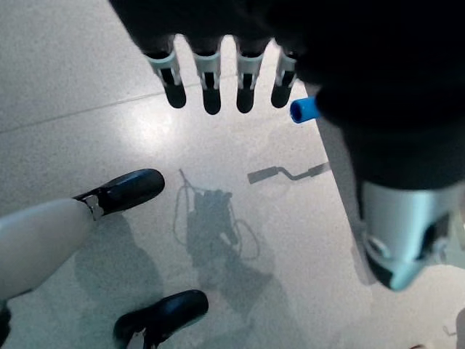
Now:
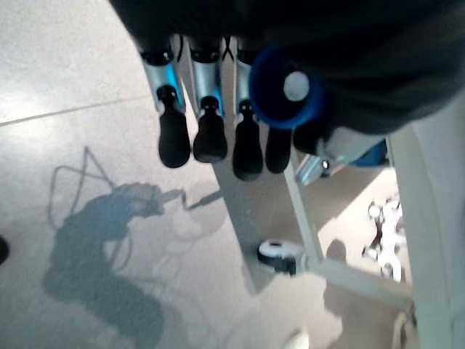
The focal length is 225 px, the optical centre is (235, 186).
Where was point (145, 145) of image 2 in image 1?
[260, 112]
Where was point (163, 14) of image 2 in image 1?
on the gripper
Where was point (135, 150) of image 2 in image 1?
[252, 117]
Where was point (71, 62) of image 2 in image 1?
hidden
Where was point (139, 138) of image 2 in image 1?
[256, 106]
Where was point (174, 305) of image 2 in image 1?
[280, 268]
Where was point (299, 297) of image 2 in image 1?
[424, 302]
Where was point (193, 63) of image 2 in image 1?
moved
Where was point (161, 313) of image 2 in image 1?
[269, 272]
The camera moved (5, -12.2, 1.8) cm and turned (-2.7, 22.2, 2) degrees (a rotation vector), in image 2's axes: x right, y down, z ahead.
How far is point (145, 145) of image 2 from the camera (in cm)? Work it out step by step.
Same point in image 1: (260, 112)
Lens distortion: small
Without the rotation = (260, 112) rotated by (2.7, -22.2, -2) degrees = (168, 98)
Disparity in y = 98 - 145 = -47 px
Pixels from centre = 98 - 186 = -88 px
Depth = (focal length * move down - pixels from centre * move ahead) / disparity = (225 * (-12.2) - (-88) * 1.8) / (-47) = (-2745 - (-158.4)) / (-47) = -2586.6 / (-47) = 55.0 cm
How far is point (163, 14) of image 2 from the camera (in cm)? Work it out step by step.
Same point in image 1: it moves with the camera, so can't triangulate
Depth by eye: about 6.8 cm
